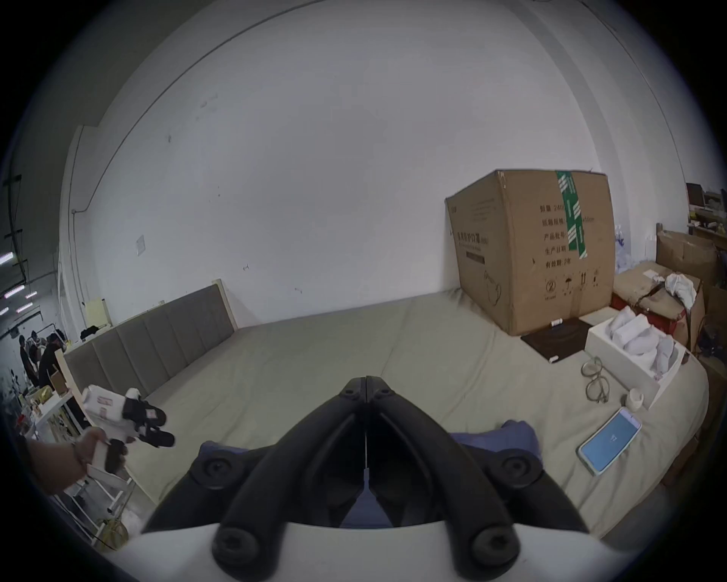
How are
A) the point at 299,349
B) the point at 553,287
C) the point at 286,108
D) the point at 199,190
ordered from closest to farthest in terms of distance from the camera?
the point at 553,287 → the point at 299,349 → the point at 286,108 → the point at 199,190

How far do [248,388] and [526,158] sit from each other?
175.2 cm

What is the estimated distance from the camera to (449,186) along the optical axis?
3.290ft

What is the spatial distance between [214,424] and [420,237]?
118.9 centimetres

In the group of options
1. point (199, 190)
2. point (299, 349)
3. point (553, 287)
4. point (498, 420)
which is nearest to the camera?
point (498, 420)

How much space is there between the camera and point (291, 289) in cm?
126.7

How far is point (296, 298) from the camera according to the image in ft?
4.186

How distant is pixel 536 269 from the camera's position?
49.0cm

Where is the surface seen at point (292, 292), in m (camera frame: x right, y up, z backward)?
(-0.436, -0.008, -1.271)

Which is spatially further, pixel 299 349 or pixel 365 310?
pixel 365 310

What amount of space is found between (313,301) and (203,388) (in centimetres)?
78.3

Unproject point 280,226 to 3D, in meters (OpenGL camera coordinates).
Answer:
(-0.490, 0.381, -1.174)

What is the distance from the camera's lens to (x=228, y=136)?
3.418ft

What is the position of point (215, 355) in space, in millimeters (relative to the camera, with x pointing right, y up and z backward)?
(-798, -346, -950)

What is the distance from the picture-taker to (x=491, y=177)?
482 mm

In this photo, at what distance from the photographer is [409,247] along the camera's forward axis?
1.120 m

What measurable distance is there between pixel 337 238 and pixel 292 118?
32.63 inches

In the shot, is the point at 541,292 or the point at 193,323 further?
the point at 193,323

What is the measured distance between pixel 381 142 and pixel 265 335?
4.052ft

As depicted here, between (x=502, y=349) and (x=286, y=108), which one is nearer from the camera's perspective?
(x=502, y=349)

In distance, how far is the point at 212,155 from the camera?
3.564 feet

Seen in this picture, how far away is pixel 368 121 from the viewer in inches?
37.50

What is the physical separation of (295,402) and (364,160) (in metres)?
1.145
